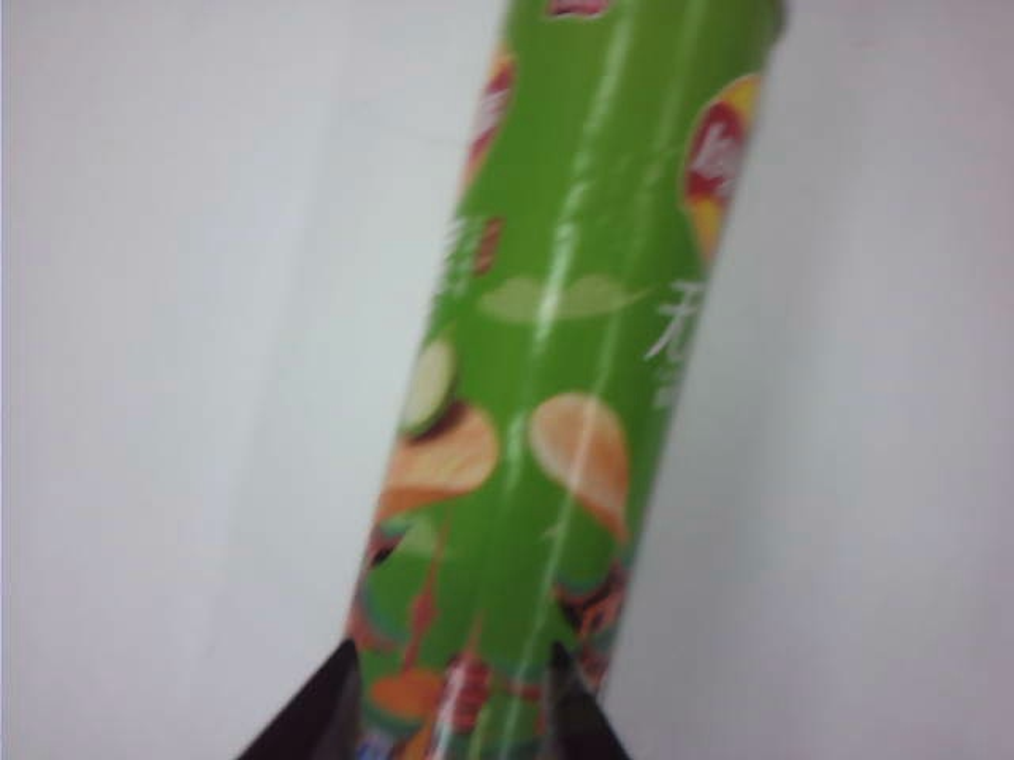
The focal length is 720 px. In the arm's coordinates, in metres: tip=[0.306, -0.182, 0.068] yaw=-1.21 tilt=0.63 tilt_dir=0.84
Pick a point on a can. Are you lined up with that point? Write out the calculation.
Can: at (618, 103)
Spot straight below the gripper: (573, 570)
Gap right in the image ≈ 0.009 m
Gap up in the image ≈ 0.103 m
Image right, in the arm's axes = (cos(yaw), sin(yaw)) = (cos(-1.21), sin(-1.21)) = (0.353, -0.936)
Image up, in the arm's axes = (-sin(yaw), cos(yaw)) = (0.936, 0.353)
Move = gap right * image right + gap up * image up = 0.009 * (0.353, -0.936) + 0.103 * (0.936, 0.353) = (0.100, 0.028) m
Target = tip + move = (0.306, -0.182) + (0.100, 0.028) = (0.406, -0.154) m
Distance to move = sqrt(0.100^2 + 0.028^2) = 0.104 m
Lined up (within 0.02 m)? 0.104 >= 0.02, so no
